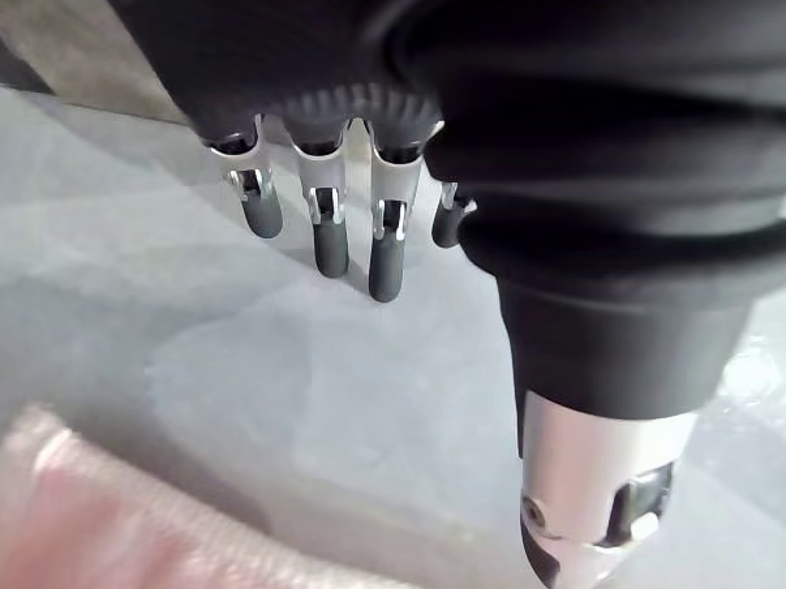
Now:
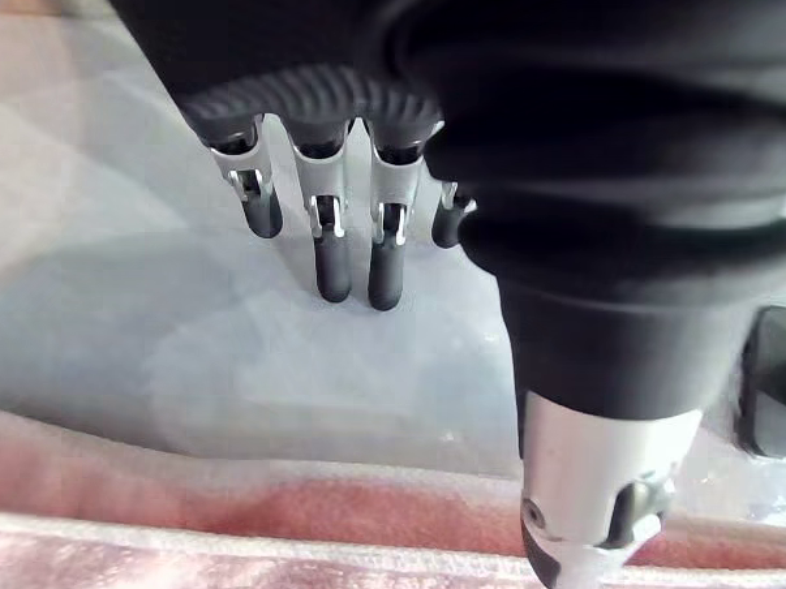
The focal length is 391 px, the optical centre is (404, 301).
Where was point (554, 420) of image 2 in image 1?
on the gripper
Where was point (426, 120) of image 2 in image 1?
on the gripper
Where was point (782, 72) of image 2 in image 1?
on the gripper
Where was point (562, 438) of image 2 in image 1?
on the gripper
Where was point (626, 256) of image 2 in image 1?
on the gripper
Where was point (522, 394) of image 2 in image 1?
on the gripper
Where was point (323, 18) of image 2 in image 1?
on the gripper
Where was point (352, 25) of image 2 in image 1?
on the gripper
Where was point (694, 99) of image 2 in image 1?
on the gripper
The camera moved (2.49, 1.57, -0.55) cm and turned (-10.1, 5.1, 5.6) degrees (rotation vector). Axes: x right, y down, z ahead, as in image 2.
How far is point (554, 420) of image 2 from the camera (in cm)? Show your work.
Match in image 1: it moves with the camera, so can't triangulate
Depth ≈ 6.5 cm
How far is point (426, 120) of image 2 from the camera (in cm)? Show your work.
Match in image 1: it moves with the camera, so can't triangulate
Depth ≈ 8.1 cm
